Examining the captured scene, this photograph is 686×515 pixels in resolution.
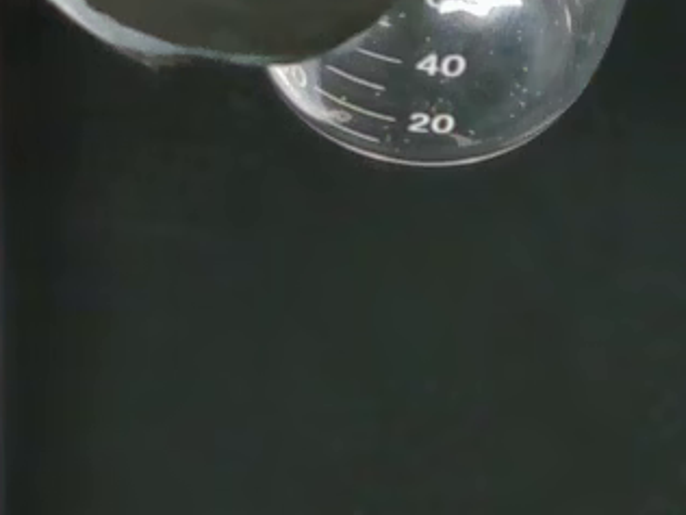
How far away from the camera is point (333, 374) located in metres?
0.369

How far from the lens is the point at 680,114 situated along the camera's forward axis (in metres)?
0.401

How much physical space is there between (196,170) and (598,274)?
0.120m

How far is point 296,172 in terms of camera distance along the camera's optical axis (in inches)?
15.35

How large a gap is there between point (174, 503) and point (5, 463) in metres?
0.047

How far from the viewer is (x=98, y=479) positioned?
0.356 metres

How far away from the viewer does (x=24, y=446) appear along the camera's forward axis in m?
0.358

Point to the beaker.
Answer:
[472,42]

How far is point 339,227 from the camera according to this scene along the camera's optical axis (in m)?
0.384

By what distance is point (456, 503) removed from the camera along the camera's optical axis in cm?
35.9

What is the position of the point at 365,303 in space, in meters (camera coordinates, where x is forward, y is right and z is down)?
(0.377, 0.006, 0.013)

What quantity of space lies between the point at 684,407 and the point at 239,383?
0.125 m

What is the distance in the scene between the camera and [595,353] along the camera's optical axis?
37.5 cm

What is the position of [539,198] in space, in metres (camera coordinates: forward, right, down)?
(0.390, 0.058, -0.017)
